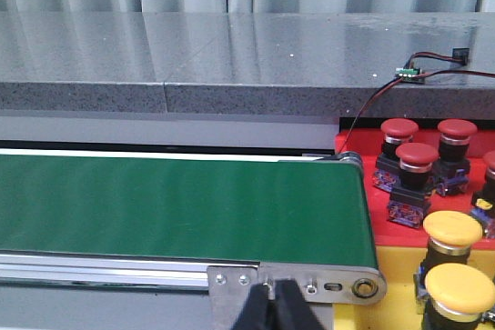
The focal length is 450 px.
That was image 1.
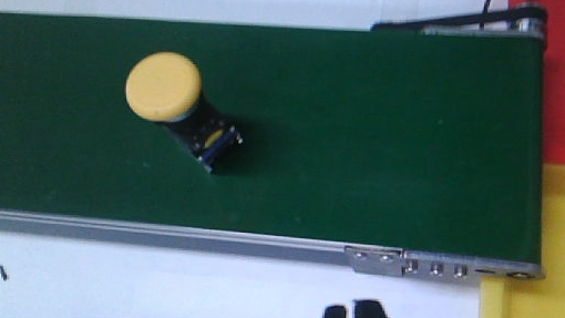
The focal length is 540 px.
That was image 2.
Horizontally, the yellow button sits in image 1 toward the right.
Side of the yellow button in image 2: left.
